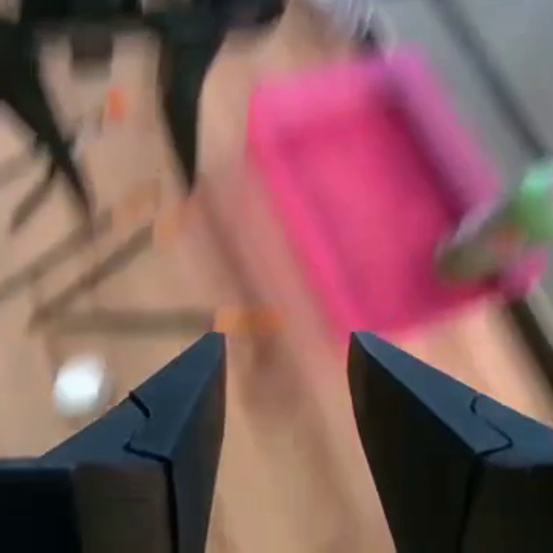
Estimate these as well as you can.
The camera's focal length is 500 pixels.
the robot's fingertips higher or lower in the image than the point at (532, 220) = lower
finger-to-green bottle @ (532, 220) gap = 13 inches
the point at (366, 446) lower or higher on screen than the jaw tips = lower
